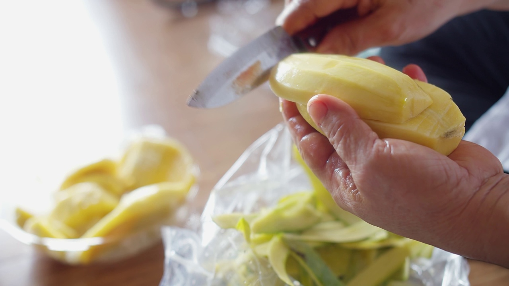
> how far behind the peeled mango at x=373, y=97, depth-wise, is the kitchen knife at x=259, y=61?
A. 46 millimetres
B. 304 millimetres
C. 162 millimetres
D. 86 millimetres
D
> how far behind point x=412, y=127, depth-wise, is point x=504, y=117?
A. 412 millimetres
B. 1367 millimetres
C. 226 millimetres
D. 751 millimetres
C
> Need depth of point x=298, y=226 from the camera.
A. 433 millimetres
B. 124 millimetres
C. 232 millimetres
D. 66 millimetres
A
